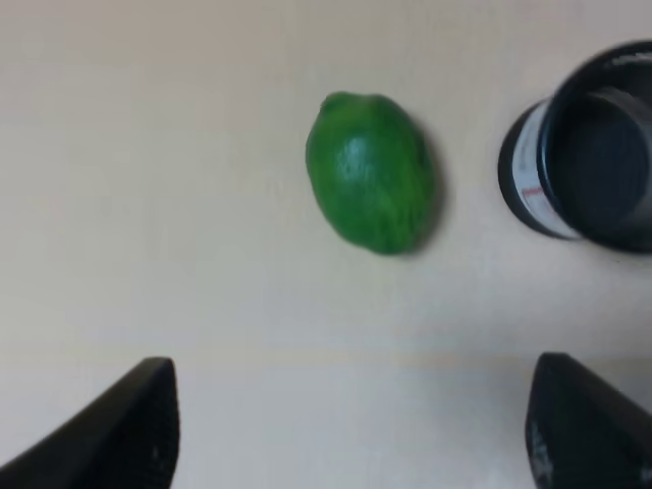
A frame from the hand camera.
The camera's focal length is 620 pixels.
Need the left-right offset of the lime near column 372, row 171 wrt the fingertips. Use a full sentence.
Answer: For the fingers to line up with the lime near column 372, row 171, the hand should shift 0.6 inches right.
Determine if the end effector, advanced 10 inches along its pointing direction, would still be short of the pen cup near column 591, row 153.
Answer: no
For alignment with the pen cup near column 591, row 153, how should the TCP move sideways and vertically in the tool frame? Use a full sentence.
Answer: To face the pen cup near column 591, row 153 head-on, the hand should translate 3.9 inches right and 0.6 inches up.
